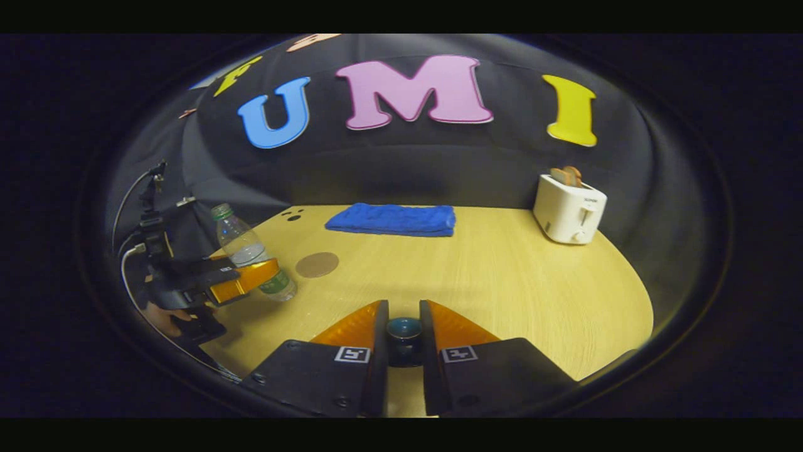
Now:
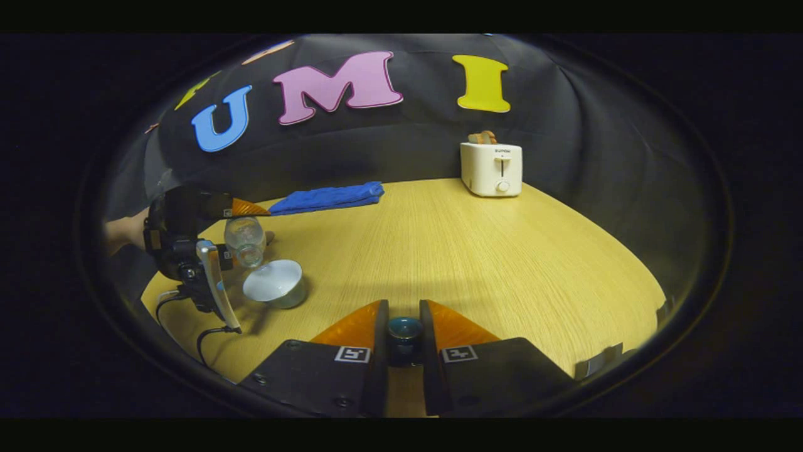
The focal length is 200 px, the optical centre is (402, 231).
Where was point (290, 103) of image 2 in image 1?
[360, 104]
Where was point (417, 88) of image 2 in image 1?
[506, 107]
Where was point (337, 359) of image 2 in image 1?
on the gripper
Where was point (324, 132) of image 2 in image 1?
[397, 144]
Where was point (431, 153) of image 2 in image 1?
[510, 182]
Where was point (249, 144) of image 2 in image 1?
[308, 145]
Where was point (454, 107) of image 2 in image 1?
[542, 135]
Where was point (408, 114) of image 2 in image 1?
[494, 136]
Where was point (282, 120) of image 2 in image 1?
[351, 124]
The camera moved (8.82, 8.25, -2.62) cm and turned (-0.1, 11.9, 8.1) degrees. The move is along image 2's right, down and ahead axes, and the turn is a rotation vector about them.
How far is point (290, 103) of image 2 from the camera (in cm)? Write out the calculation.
In image 1: (360, 104)
Lens distortion: too large to triangulate
Estimated depth ≈ 41.8 cm
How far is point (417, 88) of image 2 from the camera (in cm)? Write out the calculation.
In image 1: (506, 107)
Lens distortion: too large to triangulate
Estimated depth ≈ 44.4 cm
